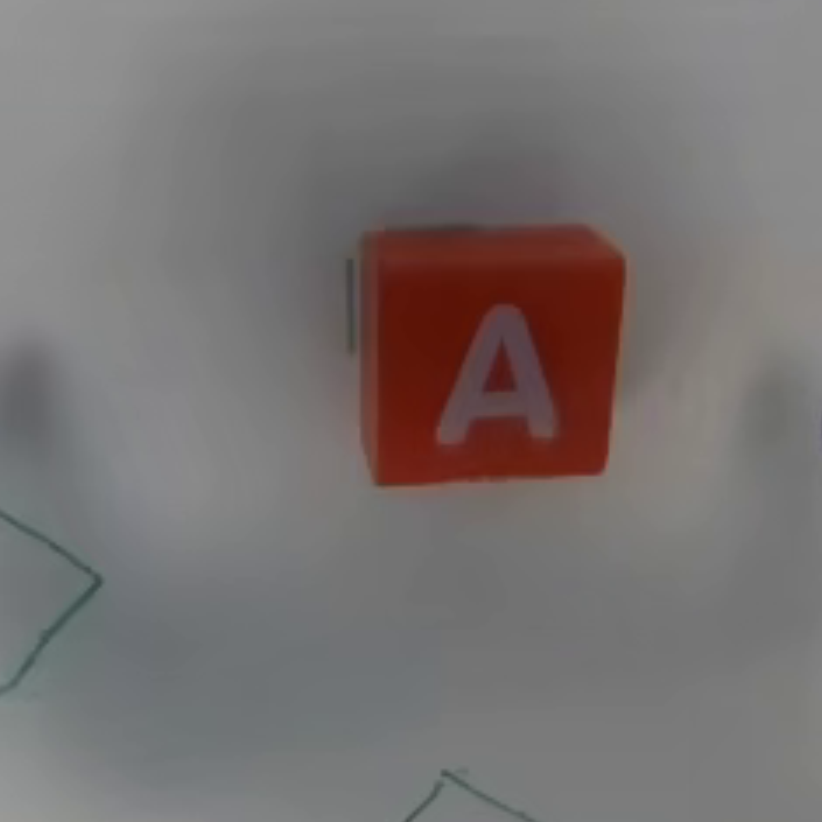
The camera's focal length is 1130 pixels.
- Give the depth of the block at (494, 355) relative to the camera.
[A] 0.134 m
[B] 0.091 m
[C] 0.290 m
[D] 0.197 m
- [A]
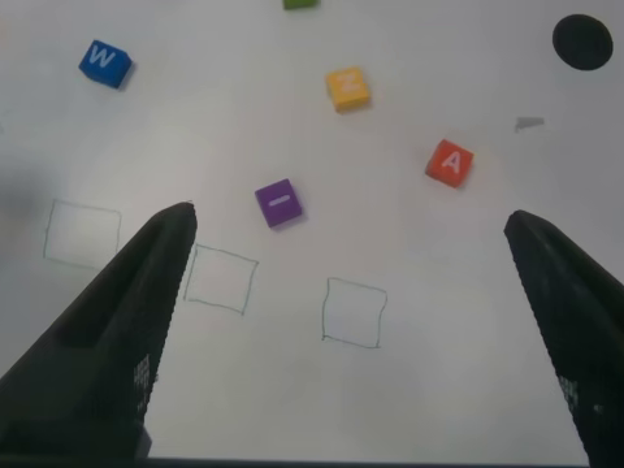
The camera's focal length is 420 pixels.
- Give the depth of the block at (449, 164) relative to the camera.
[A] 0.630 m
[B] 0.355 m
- [B]
